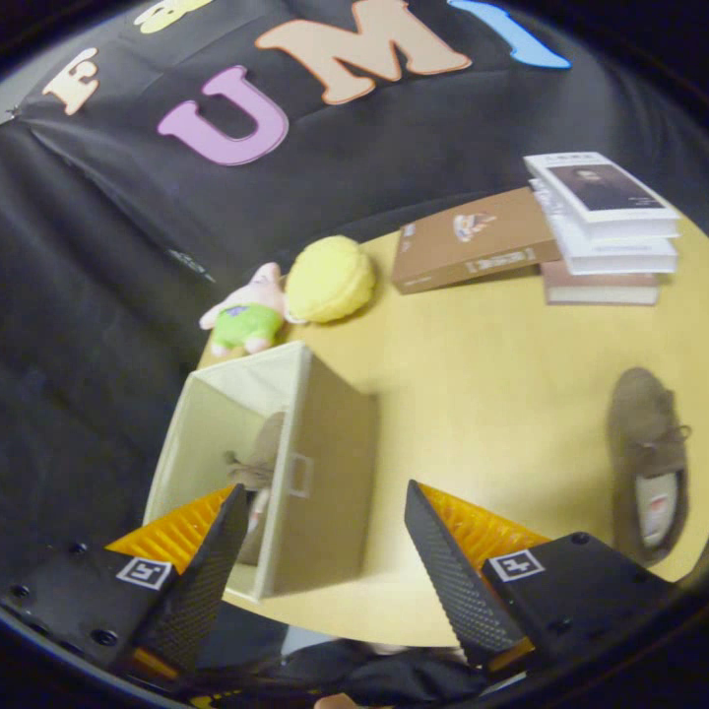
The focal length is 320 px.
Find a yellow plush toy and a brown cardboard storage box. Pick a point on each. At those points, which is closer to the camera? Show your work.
Yellow plush toy: pixel (332, 272), depth ≈ 49.5 cm
Brown cardboard storage box: pixel (489, 237), depth ≈ 39.0 cm
Compare the depths: 39.0 < 49.5
Answer: brown cardboard storage box
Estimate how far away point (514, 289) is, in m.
0.404
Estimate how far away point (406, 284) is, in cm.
48.7
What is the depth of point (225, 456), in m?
0.380
